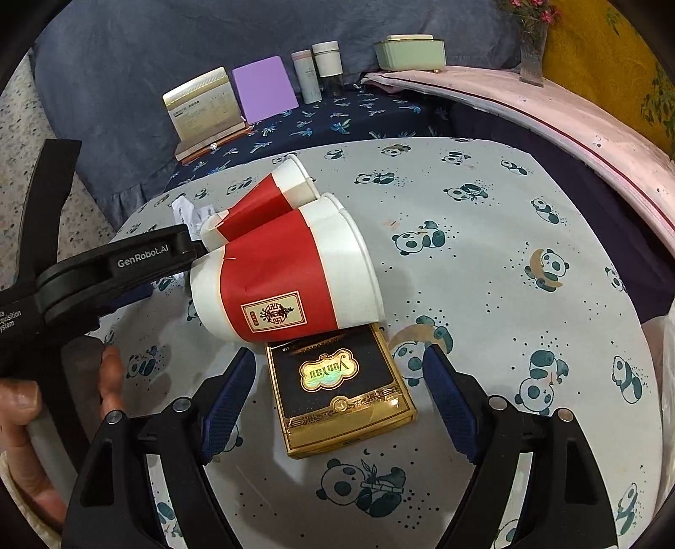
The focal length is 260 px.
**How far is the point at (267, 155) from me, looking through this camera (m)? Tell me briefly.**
Approximately 0.446 m.

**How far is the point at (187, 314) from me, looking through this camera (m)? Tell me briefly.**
Approximately 0.165 m.

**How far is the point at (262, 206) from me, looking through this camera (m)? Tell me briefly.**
Approximately 0.151 m.

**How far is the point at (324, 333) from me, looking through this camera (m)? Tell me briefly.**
Approximately 0.119 m.

